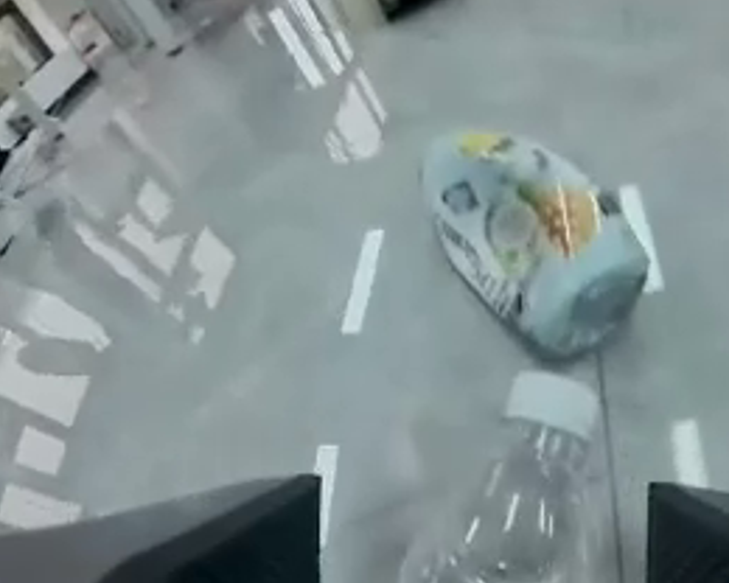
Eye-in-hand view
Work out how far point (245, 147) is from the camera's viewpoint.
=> 51.5 cm
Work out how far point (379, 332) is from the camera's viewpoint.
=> 25.3 cm
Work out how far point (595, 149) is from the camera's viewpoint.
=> 24.4 cm
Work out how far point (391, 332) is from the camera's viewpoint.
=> 24.8 cm
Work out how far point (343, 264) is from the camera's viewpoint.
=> 30.2 cm
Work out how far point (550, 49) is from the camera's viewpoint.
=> 33.7 cm
